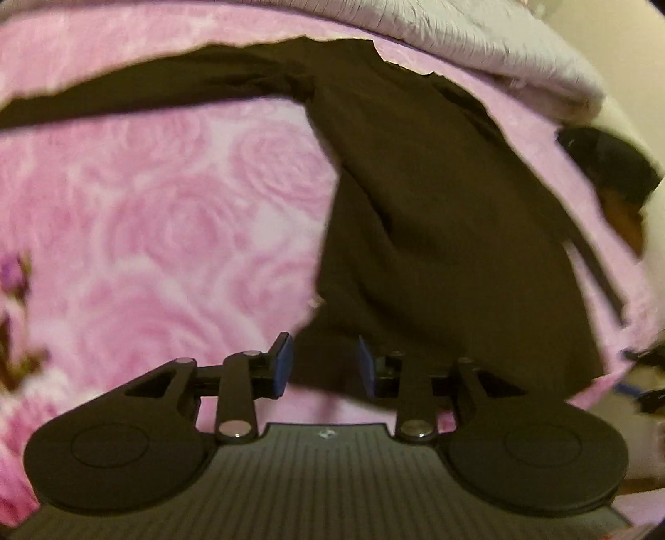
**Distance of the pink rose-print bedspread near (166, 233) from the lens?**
21.3 cm

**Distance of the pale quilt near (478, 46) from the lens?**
53.8 cm

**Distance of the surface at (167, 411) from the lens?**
6.1 cm

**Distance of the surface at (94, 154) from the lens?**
21.7 cm

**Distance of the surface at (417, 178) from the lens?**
30.3 cm

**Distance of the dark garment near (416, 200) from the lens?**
28.5 cm

